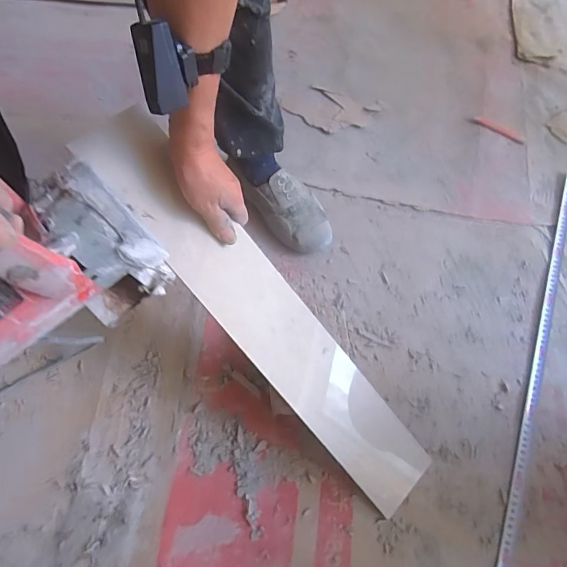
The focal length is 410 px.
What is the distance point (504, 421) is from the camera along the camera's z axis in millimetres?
597

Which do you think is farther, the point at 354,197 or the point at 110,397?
the point at 354,197

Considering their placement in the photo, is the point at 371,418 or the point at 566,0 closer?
the point at 371,418

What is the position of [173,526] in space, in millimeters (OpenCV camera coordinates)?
(-140, 310, 525)

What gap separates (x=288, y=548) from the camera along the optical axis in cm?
52.1

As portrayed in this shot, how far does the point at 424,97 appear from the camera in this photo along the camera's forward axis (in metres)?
0.84

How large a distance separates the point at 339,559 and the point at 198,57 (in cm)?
58.9

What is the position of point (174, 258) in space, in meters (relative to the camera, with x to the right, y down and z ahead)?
(-0.126, -0.029, 0.479)

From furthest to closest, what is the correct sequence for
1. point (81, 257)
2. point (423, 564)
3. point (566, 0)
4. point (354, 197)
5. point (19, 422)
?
point (566, 0), point (354, 197), point (19, 422), point (423, 564), point (81, 257)

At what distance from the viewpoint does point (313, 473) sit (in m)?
0.56

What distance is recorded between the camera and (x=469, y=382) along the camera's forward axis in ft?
2.02

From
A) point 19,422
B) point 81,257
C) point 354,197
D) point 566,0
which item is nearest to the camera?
point 81,257

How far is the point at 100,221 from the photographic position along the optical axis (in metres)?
0.38

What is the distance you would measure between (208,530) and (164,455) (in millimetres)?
110

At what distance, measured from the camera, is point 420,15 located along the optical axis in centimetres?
94.2

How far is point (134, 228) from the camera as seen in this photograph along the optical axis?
392 mm

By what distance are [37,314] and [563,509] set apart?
0.69 m

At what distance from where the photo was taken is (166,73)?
357mm

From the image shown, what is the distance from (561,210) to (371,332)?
1.405 ft

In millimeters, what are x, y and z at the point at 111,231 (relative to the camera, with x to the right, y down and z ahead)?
(-160, -48, 382)

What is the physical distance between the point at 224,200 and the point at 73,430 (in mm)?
382

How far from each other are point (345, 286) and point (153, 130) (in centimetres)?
37.0

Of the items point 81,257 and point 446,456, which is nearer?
point 81,257
